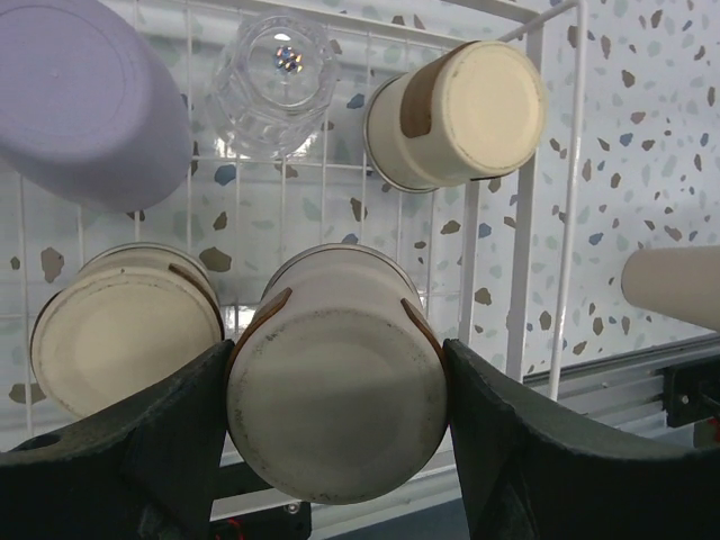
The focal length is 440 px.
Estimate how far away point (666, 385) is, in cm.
48.3
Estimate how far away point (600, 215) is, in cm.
42.3
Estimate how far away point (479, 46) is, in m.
0.205
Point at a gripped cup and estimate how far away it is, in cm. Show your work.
Position in the image: (332, 405)
Opposite edges: (230, 374), (444, 374)
Size in pixels = 444 - 230 = 214 px
Actual size ≈ 6.0 cm
Depth = focal length * actual size / size in pixels = 440 * 6.0 / 214 = 12.3 cm
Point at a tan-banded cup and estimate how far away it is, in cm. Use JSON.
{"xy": [461, 111], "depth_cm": 20.4}
